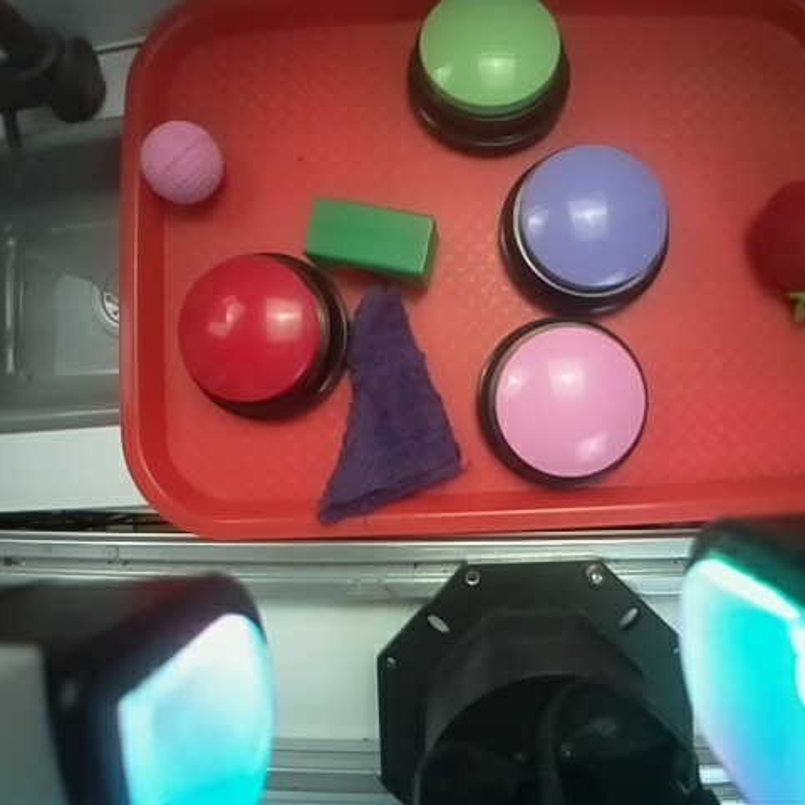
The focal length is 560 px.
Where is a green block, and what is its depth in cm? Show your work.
Pixel: (371, 240)
Edges: (307, 228), (433, 253)
Span in the image = √((433 - 307)² + (253 - 228)²) = 128 px
True span ≈ 6.2 cm
Depth = focal length · true span / span in the image = 560 · 6.2 / 128 = 27.1 cm
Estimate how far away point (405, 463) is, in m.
0.28
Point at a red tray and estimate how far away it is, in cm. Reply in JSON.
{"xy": [710, 487], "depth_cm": 28.6}
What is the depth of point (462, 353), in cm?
29.0
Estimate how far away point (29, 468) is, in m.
0.29
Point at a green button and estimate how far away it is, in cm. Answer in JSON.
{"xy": [488, 64], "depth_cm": 26.3}
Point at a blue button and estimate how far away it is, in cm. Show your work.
Pixel: (587, 223)
Edges: (513, 212), (667, 234)
Span in the image = √((667 - 513)² + (234 - 212)²) = 156 px
True span ≈ 7.6 cm
Depth = focal length · true span / span in the image = 560 · 7.6 / 156 = 27.3 cm
